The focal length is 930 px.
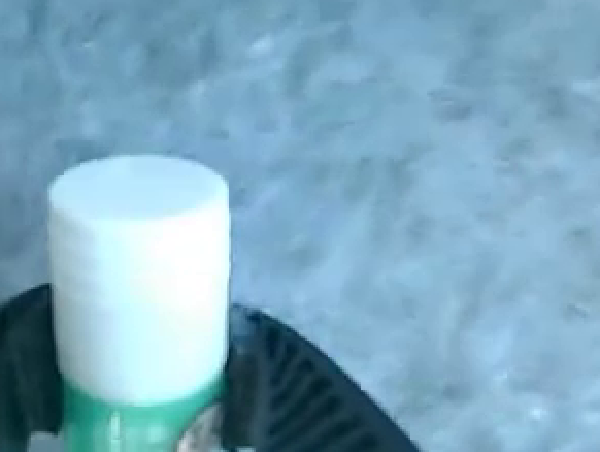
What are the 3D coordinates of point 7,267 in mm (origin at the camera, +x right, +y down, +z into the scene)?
(-43, 6, 135)

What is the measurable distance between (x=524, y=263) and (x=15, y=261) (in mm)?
77

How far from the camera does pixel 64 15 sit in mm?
125

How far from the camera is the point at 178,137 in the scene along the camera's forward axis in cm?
13.3

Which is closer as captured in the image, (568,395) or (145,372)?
(145,372)

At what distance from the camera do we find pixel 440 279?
0.481ft

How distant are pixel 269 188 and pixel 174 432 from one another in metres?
0.04

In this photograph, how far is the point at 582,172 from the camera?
5.72 inches

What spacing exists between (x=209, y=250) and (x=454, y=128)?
0.05 m

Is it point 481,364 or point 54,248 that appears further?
point 481,364

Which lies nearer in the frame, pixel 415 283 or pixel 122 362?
pixel 122 362

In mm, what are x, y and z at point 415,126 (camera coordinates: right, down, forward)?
(17, -15, 138)

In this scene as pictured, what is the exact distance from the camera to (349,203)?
0.460 ft

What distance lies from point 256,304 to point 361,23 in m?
0.04

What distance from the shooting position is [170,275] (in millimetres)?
106

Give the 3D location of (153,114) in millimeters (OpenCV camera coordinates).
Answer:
(-21, -16, 131)

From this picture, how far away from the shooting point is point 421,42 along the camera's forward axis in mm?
135

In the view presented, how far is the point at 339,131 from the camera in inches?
5.37

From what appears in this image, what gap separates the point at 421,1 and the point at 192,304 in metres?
0.06

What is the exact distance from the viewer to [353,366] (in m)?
0.15
